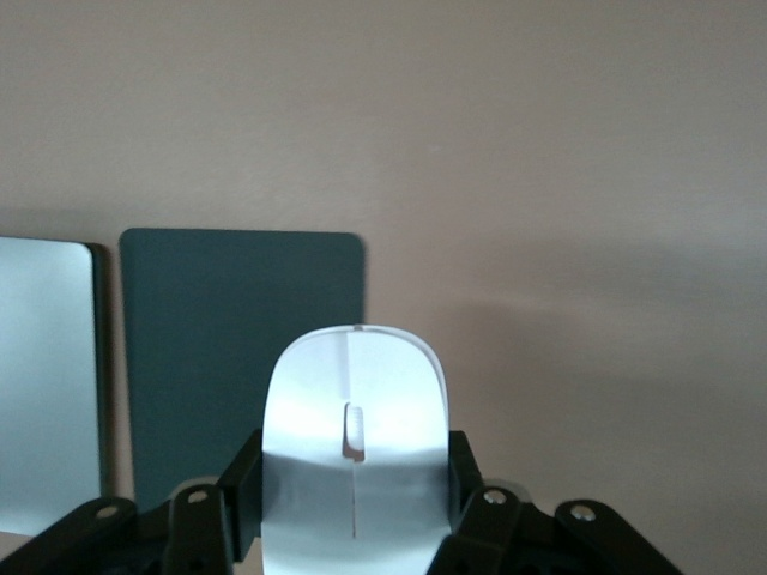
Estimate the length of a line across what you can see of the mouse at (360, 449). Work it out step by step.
Actual span ≈ 5.4 cm
Edges: (263, 449), (447, 449)
Apparent span = 447 - 263 = 184 px
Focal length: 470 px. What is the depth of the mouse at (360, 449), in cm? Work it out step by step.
Distance from the camera = focal length * actual span / apparent span = 470 * 5.4 / 184 = 13.8 cm
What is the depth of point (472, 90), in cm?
25.7
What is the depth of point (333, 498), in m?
0.131
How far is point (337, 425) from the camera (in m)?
0.133
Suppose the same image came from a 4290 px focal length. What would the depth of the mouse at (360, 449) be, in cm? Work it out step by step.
Distance from the camera = focal length * actual span / apparent span = 4290 * 5.4 / 184 = 125.9 cm
